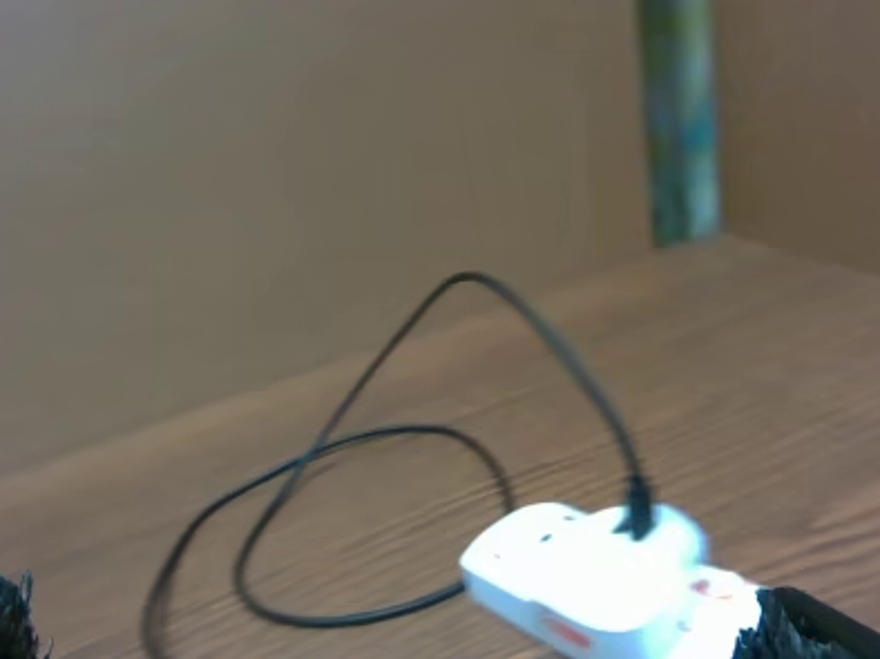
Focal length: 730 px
Looking at this frame, should the TCP go left to align with the white adapter?
No.
What's the approach distance from the fingertips to the white adapter in mm? Digits only.
143
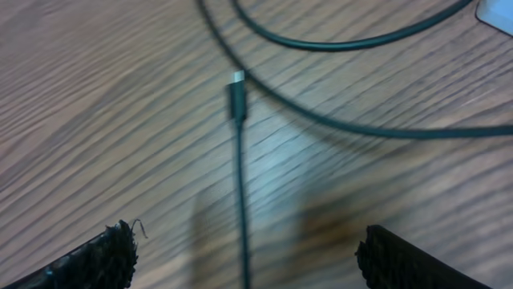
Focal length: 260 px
Looking at this frame, should the TCP go left to align with the white adapter?
No.
What's the approach distance from the fingertips to the white adapter in mm? Digits only.
75
